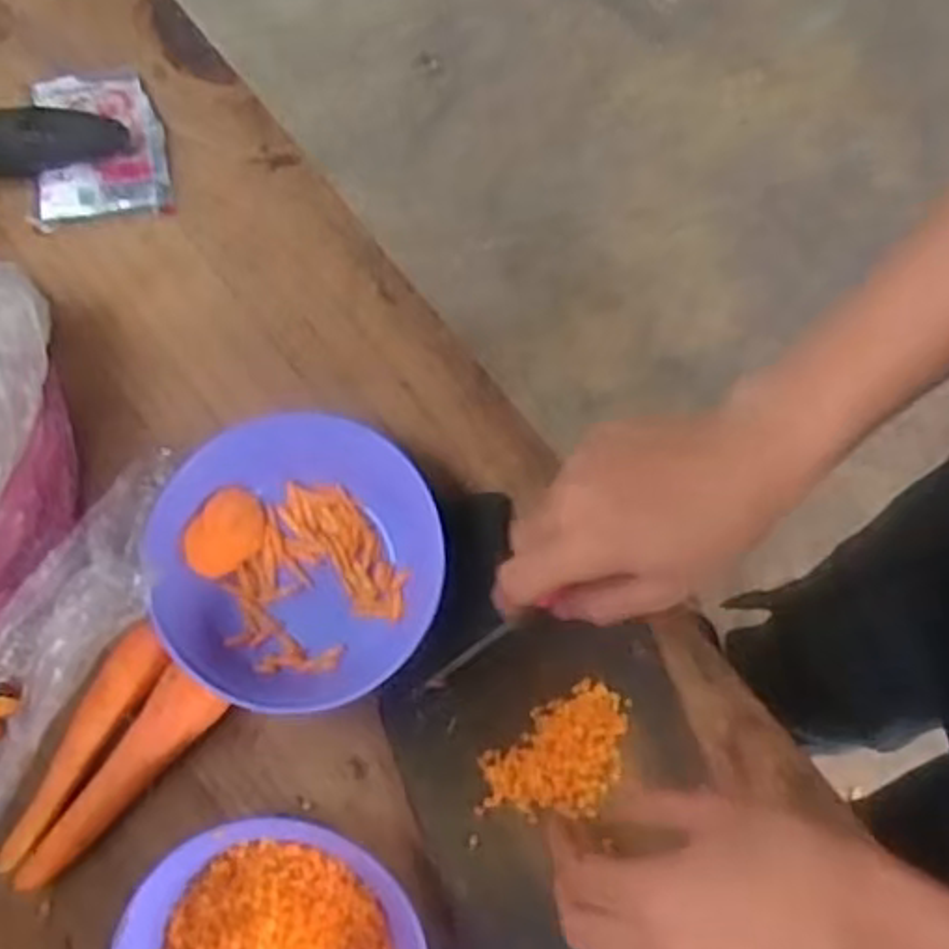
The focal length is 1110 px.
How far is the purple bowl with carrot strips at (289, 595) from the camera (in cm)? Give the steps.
Edge pixels: (140, 564), (447, 564)
Actual size ≈ 15.4 cm
Apparent size = 447 − 140 = 307 px
Distance = focal length × actual size / apparent size = 1110 × 15.4 / 307 = 55.7 cm
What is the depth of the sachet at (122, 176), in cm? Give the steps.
Edge pixels: (101, 74), (101, 220)
Actual size ≈ 8.5 cm
Apparent size = 220 − 74 = 146 px
Distance = focal length × actual size / apparent size = 1110 × 8.5 / 146 = 64.6 cm
